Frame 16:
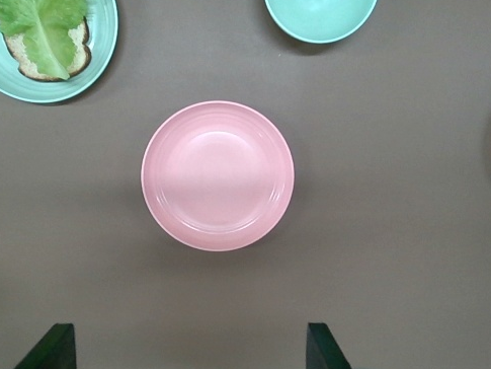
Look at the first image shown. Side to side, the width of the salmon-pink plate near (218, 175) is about 0.196 meters.
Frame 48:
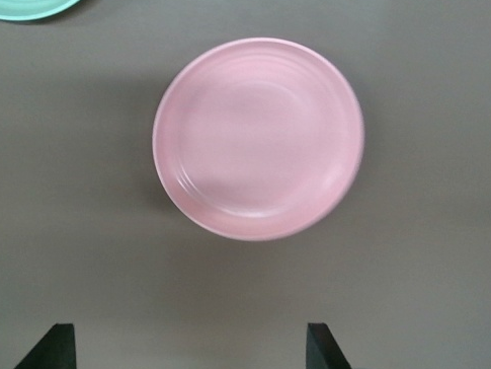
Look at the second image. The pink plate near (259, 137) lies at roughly 0.390 meters from the camera.
